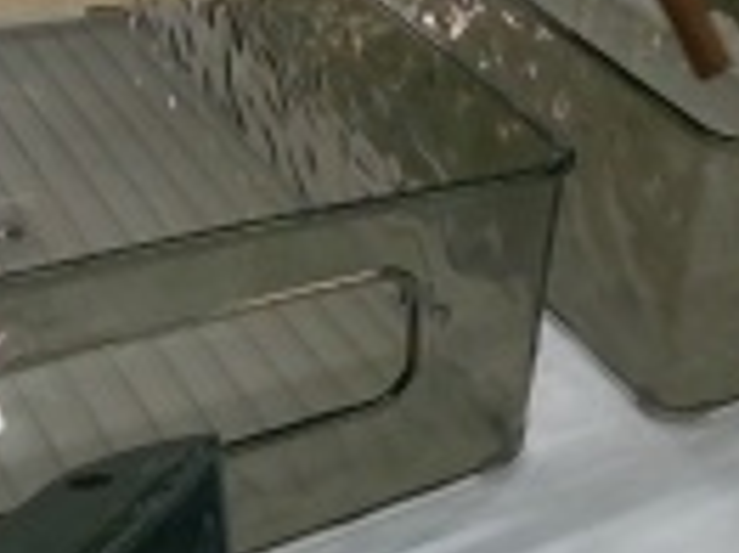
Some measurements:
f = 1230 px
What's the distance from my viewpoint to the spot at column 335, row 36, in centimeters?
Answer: about 31.2 cm
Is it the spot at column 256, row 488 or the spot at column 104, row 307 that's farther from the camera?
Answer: the spot at column 256, row 488
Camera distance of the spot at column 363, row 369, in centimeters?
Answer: about 29.3 cm
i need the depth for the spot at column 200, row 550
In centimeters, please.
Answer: about 8.9 cm
